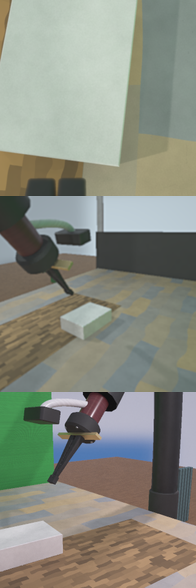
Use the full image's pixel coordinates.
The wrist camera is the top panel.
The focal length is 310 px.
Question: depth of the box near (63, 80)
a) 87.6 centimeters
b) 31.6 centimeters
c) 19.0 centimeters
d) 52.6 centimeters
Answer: c)

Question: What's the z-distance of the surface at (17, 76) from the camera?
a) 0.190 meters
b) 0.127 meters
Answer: a)

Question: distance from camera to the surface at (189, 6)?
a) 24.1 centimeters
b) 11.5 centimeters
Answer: a)

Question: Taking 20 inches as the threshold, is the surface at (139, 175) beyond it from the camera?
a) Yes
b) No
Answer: b)

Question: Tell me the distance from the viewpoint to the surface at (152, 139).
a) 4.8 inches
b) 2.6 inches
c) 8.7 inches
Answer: c)

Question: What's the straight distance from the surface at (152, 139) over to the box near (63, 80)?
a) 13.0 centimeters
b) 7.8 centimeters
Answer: b)

